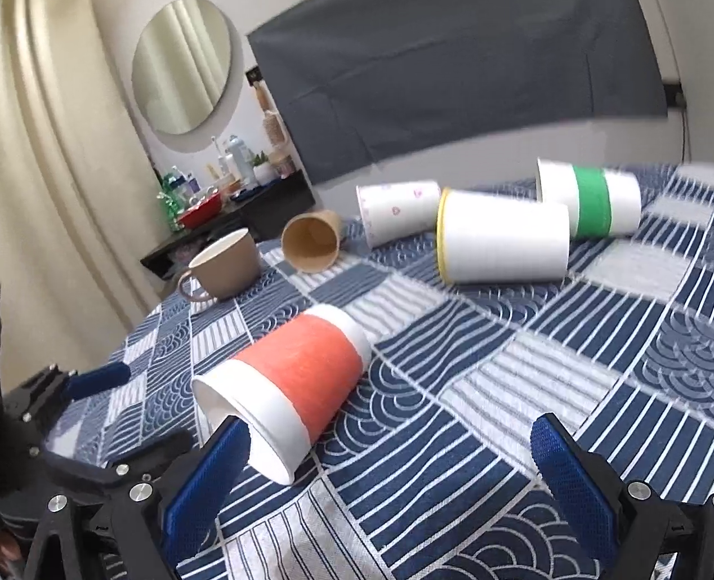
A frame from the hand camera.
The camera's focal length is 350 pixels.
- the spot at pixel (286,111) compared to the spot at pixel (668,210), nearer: The spot at pixel (668,210).
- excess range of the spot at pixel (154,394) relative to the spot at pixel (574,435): 19.4 centimeters.
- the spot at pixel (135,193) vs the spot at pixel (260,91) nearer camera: The spot at pixel (260,91).
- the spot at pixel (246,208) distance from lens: 90.9 centimeters.
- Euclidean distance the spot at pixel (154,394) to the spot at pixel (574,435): 37.9 centimeters.
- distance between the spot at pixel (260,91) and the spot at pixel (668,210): 115.5 centimeters.
